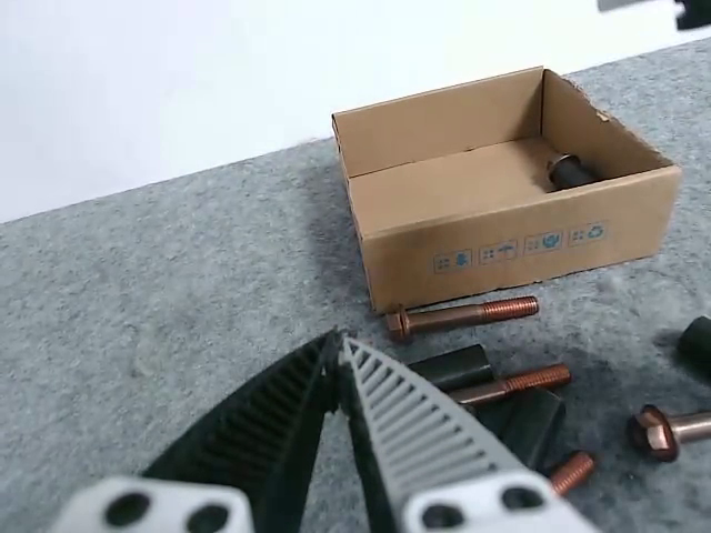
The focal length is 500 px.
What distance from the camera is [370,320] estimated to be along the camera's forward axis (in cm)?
26.1

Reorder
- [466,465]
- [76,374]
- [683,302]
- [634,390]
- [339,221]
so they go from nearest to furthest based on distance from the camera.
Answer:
[466,465], [634,390], [683,302], [76,374], [339,221]

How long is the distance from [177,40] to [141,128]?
0.075 m

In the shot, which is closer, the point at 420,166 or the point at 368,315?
the point at 368,315

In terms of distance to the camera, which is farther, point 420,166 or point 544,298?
point 420,166

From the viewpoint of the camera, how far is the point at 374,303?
25.4 cm

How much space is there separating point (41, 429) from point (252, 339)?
0.109m

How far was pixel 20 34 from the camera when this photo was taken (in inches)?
13.57

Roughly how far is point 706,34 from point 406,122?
0.315 m

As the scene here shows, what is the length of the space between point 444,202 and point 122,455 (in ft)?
0.748

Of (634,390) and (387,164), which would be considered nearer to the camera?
(634,390)

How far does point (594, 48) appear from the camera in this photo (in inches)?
17.00

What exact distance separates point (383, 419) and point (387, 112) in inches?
10.91

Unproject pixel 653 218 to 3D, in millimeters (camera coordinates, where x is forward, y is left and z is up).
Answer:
(242, -143, 24)

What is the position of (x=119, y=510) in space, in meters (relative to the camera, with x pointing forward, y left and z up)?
(0.071, 0.034, -0.035)

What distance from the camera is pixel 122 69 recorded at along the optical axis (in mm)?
371

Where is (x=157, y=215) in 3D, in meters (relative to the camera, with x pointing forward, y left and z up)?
(0.382, 0.152, 0.039)

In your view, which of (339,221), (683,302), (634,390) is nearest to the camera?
(634,390)

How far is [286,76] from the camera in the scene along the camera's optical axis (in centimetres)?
39.5

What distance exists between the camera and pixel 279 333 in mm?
265

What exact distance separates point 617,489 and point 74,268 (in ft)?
1.126

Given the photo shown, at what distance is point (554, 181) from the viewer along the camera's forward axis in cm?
30.9

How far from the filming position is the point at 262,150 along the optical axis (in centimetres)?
42.8
